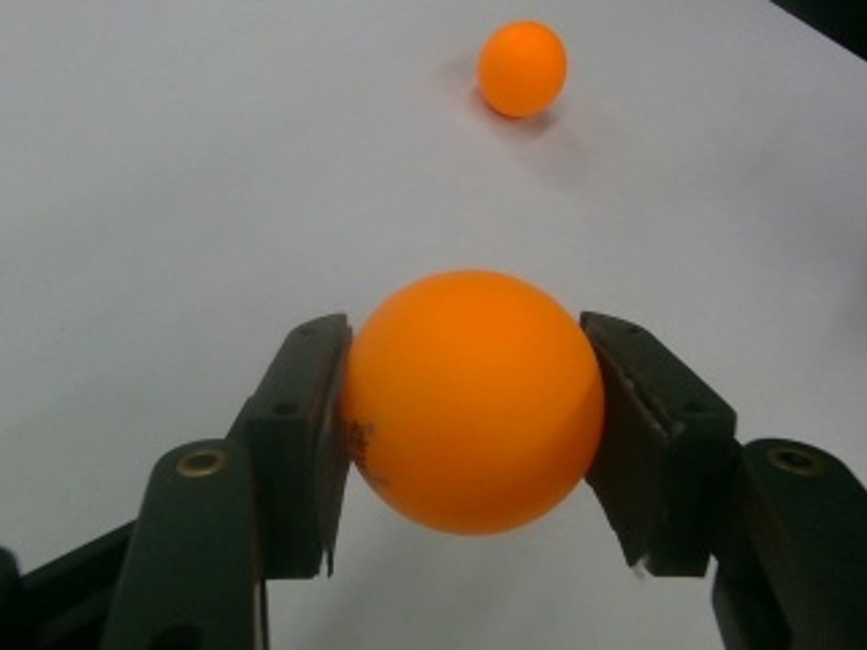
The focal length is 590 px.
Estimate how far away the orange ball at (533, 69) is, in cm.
25.4
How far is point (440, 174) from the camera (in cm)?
24.7
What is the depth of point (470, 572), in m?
0.17
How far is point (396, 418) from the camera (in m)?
0.07
